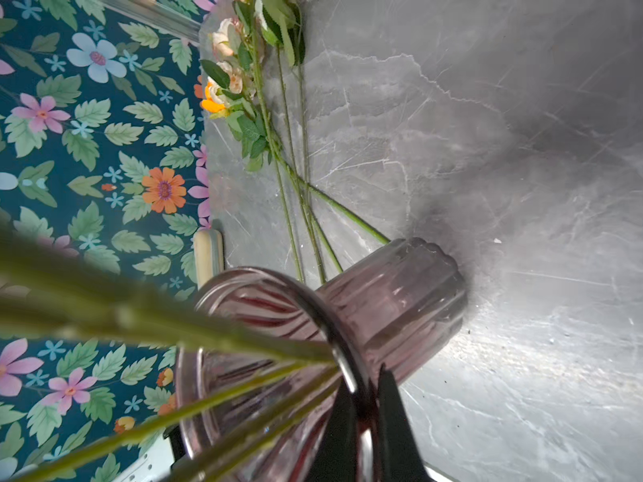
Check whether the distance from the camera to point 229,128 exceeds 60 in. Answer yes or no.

No.

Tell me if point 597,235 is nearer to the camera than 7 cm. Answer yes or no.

No.

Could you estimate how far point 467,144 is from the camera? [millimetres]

238 mm.

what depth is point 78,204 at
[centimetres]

62.9 cm.

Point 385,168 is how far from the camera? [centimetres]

31.1 cm.

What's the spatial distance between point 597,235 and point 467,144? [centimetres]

12.3 cm.

